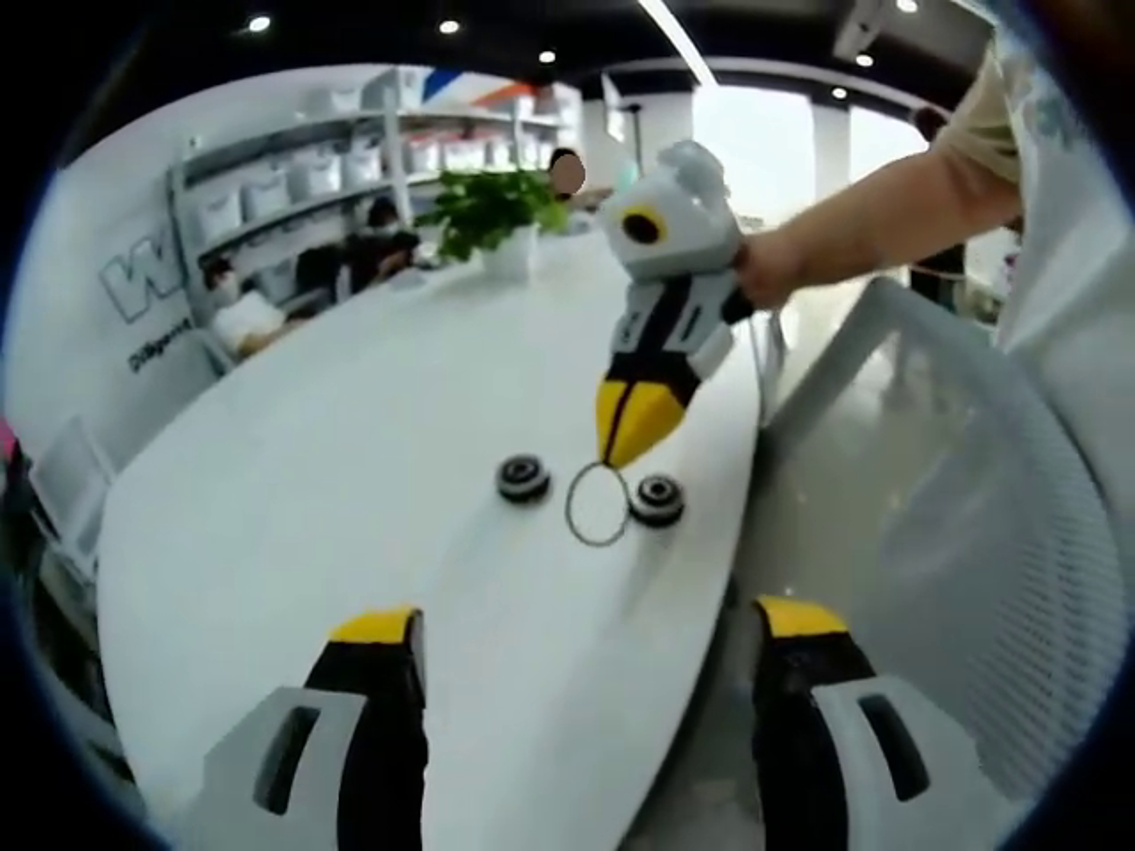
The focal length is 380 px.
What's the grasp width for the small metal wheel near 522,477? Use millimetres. 42
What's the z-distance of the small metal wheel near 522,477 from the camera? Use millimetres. 285
